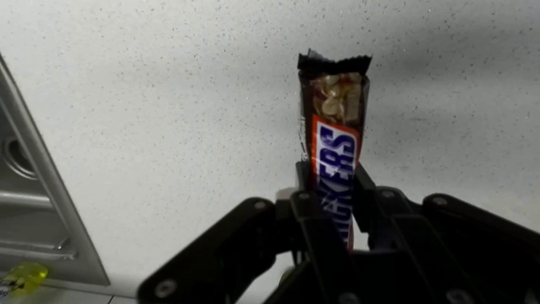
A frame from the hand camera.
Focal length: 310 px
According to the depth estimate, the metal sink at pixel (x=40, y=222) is 693 millimetres from the camera.
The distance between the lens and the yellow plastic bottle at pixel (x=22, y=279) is 625 millimetres.
